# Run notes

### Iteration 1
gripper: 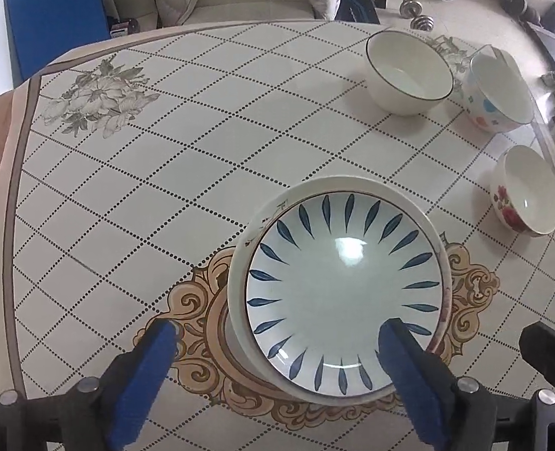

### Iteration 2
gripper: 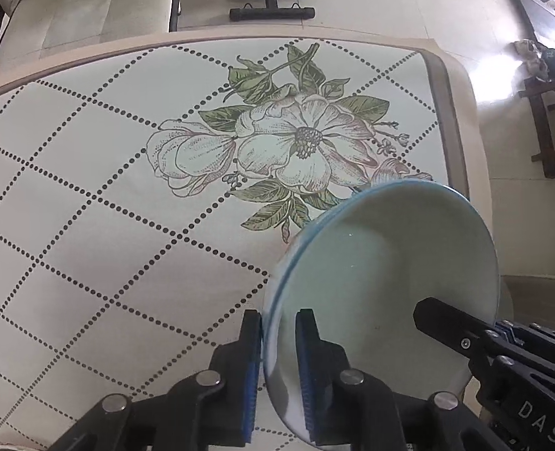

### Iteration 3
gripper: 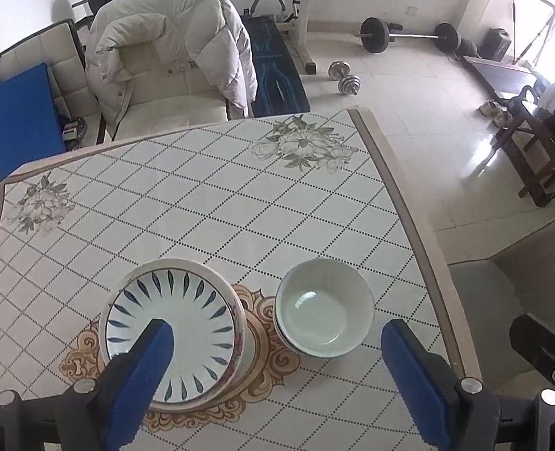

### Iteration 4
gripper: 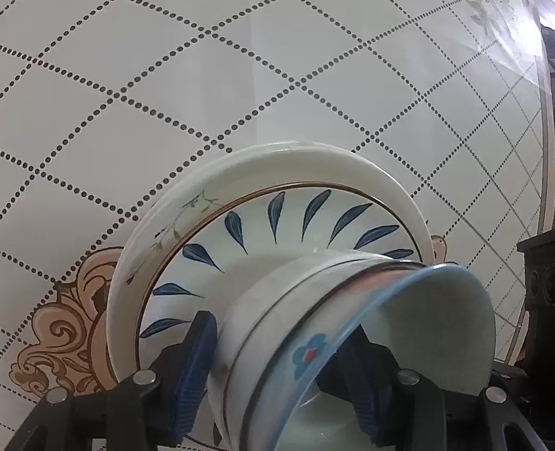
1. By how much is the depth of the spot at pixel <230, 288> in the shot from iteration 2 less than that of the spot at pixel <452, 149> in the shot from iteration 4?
0.037 m
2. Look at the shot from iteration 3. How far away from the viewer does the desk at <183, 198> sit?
approx. 0.479 m
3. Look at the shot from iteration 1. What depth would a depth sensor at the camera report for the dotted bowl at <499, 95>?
approx. 0.335 m
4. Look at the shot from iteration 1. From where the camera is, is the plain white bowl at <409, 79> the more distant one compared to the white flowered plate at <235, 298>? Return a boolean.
true
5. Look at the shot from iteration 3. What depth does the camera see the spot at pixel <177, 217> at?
approx. 0.462 m
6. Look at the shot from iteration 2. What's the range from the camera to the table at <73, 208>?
approx. 0.161 m
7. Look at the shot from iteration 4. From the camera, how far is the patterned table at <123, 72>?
approx. 0.134 m
